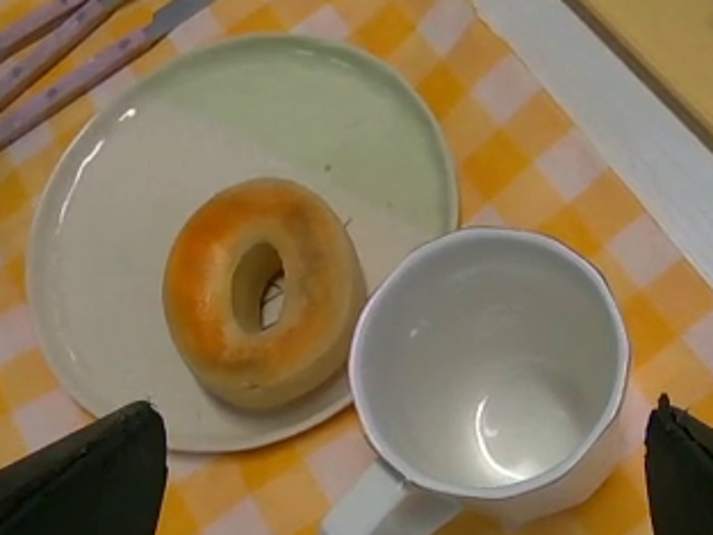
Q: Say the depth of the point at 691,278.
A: 35.2 cm.
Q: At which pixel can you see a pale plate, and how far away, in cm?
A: 112,212, 45.1 cm
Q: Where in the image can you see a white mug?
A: 488,365
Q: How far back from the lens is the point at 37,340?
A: 43.2 cm.
